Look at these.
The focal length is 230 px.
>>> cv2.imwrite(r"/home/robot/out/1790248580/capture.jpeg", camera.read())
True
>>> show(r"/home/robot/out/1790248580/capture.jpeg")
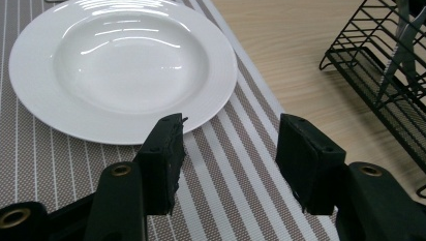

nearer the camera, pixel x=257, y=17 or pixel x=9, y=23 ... pixel x=9, y=23
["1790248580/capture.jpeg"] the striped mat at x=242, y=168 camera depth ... 21.7 cm
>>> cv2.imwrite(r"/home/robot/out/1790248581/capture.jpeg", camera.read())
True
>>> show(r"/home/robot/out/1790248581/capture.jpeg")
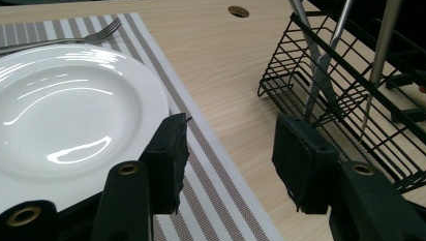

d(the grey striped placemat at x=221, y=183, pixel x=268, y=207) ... 5.7 cm
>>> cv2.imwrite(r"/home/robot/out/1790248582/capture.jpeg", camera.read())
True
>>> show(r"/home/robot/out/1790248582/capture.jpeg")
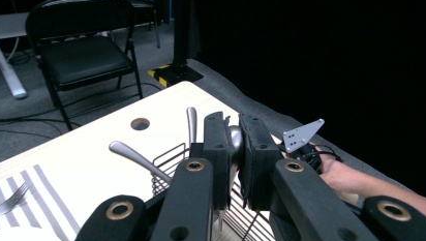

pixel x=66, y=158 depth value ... 49.0 cm
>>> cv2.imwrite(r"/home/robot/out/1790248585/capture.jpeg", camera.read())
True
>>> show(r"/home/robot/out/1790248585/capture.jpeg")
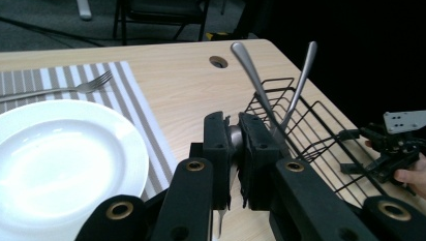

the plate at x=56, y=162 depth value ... 29.6 cm
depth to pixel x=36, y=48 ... 127.6 cm
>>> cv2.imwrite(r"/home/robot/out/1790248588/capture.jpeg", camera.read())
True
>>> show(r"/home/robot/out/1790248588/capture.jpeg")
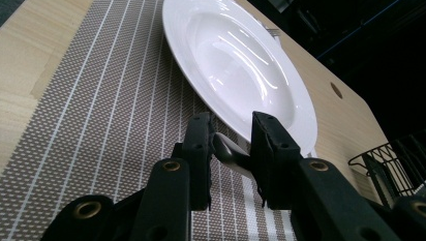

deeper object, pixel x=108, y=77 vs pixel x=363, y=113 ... pixel x=363, y=113
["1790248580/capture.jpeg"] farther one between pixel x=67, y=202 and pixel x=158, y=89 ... pixel x=158, y=89
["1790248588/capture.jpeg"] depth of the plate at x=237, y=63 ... 27.5 cm
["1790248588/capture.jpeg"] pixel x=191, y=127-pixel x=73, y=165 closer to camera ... pixel x=191, y=127
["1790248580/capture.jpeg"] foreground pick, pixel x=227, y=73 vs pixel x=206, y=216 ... pixel x=206, y=216
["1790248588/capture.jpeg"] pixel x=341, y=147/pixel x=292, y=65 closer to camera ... pixel x=292, y=65
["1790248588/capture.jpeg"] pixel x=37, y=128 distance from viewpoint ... 11.6 cm
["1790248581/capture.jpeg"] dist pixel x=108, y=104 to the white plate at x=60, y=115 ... 5.2 cm
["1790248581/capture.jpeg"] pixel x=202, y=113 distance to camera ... 30.8 cm
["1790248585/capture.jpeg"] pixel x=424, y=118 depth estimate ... 36.7 cm
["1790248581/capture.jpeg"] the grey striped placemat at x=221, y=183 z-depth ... 25.3 cm
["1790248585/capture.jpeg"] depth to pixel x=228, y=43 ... 63.4 cm
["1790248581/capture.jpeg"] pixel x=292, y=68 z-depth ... 40.1 cm
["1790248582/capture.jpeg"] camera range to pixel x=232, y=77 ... 171.6 cm
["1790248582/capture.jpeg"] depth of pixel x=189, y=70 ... 188.1 cm
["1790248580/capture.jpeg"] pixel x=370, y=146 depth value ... 26.2 cm
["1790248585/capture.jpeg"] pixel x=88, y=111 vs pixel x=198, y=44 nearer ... pixel x=88, y=111
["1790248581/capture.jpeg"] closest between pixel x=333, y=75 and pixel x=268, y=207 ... pixel x=268, y=207
